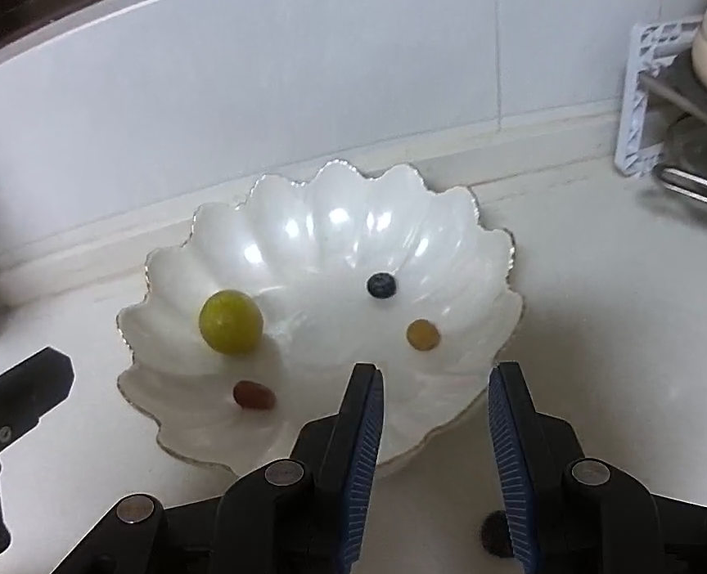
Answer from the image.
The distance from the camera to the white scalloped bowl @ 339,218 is 43.1 centimetres.
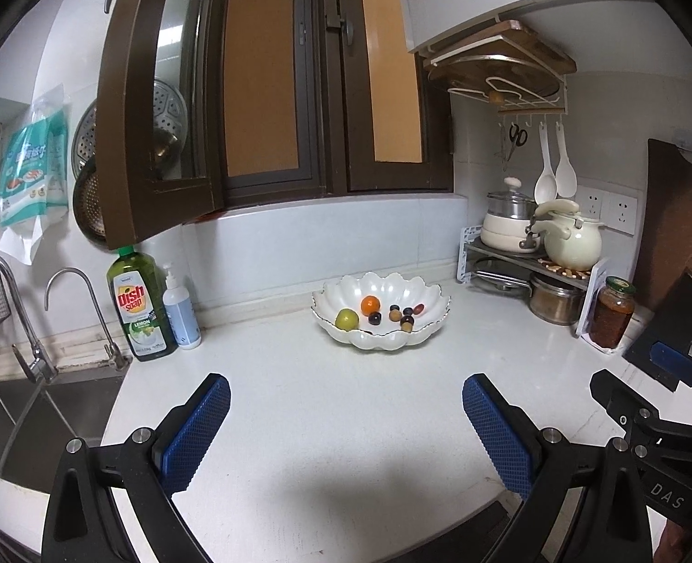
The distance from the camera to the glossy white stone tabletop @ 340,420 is 36.3 centimetres.
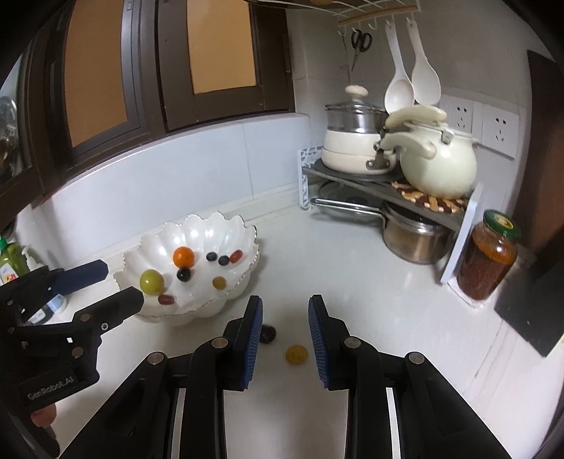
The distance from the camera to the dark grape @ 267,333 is 27.0 centimetres.
